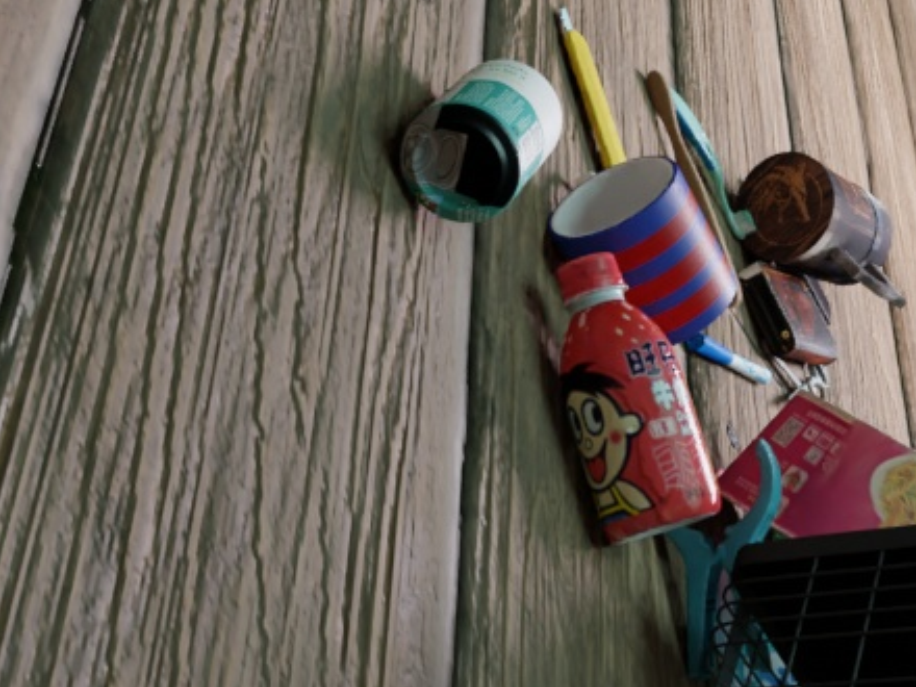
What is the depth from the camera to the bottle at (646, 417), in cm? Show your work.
Edges: (591, 255), (663, 533)
True span across the view ≈ 14.0 cm
Span in the image = √((663 - 591)² + (533 - 255)²) = 287 px
Focal length ≈ 1910 px
Distance from the camera = focal length × true span / span in the image = 1910 × 14.0 / 287 = 93.2 cm
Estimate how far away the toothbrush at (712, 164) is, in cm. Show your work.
Edges: (669, 91), (747, 236)
True span across the view ≈ 11.4 cm
Span in the image = √((747 - 669)² + (236 - 91)²) = 165 px
Distance from the camera = focal length × true span / span in the image = 1910 × 11.4 / 165 = 132.0 cm
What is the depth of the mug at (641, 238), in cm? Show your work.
Edges: (565, 195), (732, 304)
True span across the view ≈ 10.7 cm
Span in the image = √((732 - 565)² + (304 - 195)²) = 199 px
Distance from the camera = focal length × true span / span in the image = 1910 × 10.7 / 199 = 102.7 cm
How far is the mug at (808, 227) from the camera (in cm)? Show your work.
Edges: (738, 185), (904, 303)
True span across the view ≈ 14.8 cm
Span in the image = √((904 - 738)² + (303 - 185)²) = 204 px
Distance from the camera = focal length × true span / span in the image = 1910 × 14.8 / 204 = 138.6 cm
